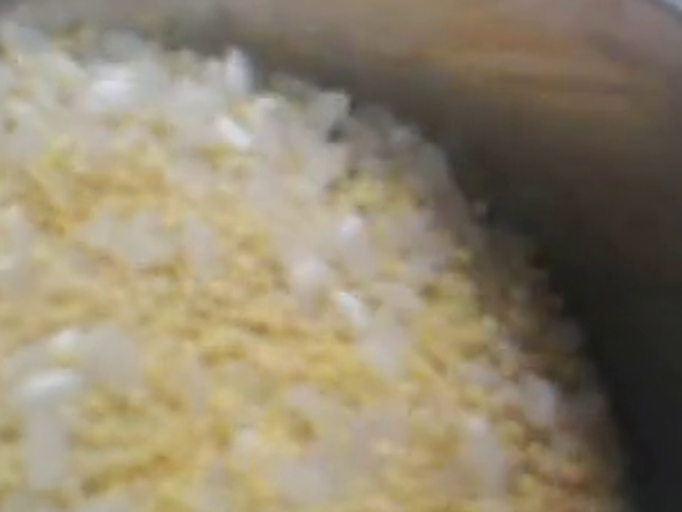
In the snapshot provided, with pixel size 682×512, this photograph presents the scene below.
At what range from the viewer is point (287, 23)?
0.114 m

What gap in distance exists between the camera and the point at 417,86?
11.7 centimetres

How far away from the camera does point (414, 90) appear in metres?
0.118

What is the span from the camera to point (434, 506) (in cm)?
9.0

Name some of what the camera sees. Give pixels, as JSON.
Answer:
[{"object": "small steel cup", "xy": [662, 217]}, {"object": "grains", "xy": [168, 399]}]
